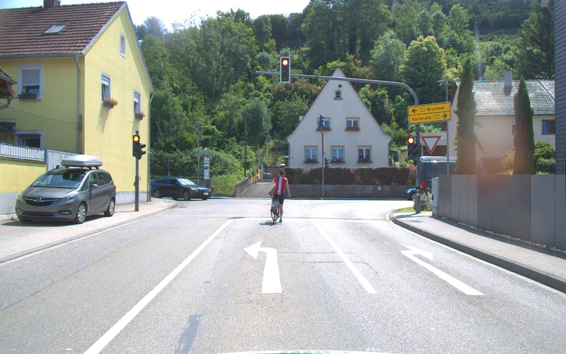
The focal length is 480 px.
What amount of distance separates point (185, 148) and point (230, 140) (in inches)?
526

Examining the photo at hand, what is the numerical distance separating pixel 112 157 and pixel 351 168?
22.6m

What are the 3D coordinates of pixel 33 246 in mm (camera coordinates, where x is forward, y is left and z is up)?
(10041, 5354, -1454)

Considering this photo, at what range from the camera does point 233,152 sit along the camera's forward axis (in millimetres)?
58737

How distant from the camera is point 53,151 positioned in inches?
687

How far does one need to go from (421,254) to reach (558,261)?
2.33 meters

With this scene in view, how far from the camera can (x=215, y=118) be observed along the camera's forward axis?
206ft

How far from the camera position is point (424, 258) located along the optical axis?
888cm

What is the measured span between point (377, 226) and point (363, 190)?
25962 mm

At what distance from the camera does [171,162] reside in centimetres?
4404

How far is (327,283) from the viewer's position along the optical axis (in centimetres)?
675

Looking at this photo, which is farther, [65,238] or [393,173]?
[393,173]

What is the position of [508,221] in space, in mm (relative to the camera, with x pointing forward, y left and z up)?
(11488, -5328, -1100)

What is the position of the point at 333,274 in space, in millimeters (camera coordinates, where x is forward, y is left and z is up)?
(7247, -705, -1455)

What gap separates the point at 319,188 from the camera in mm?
40619

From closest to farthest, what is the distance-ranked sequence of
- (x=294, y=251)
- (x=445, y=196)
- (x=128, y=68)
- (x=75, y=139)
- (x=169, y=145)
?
1. (x=294, y=251)
2. (x=445, y=196)
3. (x=75, y=139)
4. (x=128, y=68)
5. (x=169, y=145)

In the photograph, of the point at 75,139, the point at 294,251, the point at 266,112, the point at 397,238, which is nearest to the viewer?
the point at 294,251

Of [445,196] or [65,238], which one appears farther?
[445,196]

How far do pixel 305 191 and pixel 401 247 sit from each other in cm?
3037

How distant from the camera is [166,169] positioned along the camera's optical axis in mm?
43763

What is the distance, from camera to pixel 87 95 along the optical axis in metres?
20.1

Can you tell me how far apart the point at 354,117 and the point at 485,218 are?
111 feet

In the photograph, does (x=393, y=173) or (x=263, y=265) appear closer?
(x=263, y=265)
